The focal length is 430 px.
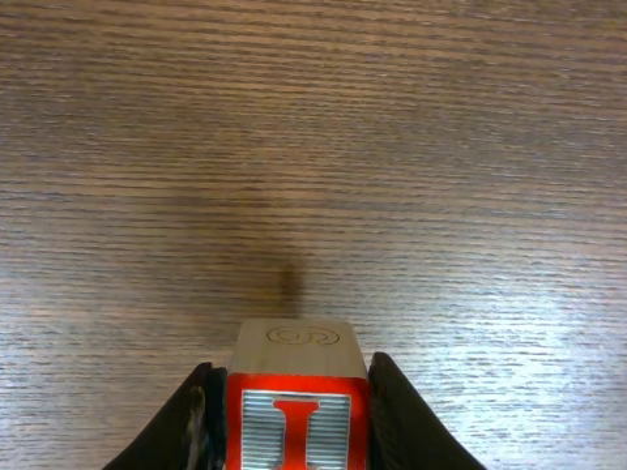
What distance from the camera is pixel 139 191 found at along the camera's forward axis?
4.60 inches

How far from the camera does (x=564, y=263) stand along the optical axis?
14.0 cm

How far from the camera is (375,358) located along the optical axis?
0.297 ft

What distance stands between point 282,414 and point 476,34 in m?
0.109

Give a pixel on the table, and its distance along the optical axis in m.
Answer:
(282,131), 0.118 m

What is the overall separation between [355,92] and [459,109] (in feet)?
0.100

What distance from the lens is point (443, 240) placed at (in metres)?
0.133

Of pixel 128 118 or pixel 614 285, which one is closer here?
pixel 128 118

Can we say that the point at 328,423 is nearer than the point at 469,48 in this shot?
Yes

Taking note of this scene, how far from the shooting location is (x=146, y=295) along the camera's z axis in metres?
0.125

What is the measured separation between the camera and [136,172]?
0.116m

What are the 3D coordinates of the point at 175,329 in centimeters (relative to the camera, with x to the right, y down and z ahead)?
(-4.3, 2.9, 12.9)

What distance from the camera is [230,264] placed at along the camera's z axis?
126 millimetres

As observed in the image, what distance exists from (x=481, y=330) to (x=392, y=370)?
71 mm

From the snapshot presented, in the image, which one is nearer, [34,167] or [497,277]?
[34,167]

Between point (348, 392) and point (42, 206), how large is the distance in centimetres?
9.8

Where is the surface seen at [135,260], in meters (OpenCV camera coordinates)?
(-0.053, 0.008, 0.122)

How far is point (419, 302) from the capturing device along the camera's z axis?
13.7cm
